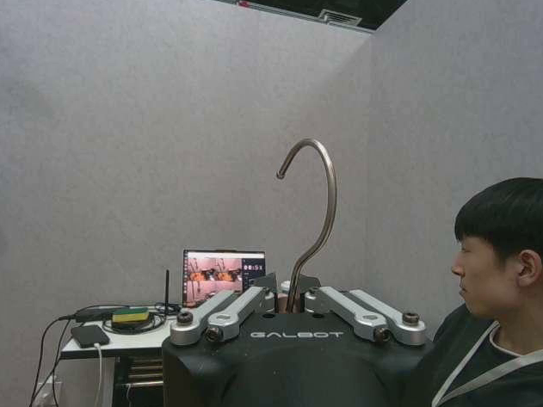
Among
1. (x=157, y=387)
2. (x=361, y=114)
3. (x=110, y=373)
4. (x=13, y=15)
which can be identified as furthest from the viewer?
(x=361, y=114)

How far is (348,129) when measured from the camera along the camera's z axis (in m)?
1.750

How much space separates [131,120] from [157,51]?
1.114ft

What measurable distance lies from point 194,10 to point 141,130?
625mm

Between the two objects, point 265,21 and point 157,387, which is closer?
point 157,387

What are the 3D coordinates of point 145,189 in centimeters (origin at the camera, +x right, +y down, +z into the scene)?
(-55.0, -6.0, 147.0)

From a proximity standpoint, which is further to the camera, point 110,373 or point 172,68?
point 172,68

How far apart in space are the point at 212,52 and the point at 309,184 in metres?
0.776

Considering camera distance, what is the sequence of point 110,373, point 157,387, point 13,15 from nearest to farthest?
1. point 157,387
2. point 110,373
3. point 13,15

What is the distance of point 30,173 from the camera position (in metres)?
1.353

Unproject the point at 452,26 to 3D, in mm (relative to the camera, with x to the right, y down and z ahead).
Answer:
(680, -668, 1267)

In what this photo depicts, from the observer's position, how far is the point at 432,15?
137.4cm

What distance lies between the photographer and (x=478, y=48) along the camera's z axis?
1.150 m

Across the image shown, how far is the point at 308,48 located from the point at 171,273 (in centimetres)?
128.5

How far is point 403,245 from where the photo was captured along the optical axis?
57.47 inches

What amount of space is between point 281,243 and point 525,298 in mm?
1146

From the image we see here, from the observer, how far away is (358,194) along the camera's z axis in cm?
174.3

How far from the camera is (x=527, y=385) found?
0.513m

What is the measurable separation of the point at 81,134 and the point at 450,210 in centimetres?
150.0

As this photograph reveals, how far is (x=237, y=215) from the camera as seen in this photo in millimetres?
1571

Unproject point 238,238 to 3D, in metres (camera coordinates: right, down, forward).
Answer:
(-0.152, 0.165, 1.568)

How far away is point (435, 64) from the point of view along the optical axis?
1.339 m

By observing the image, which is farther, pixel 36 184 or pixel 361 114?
pixel 361 114
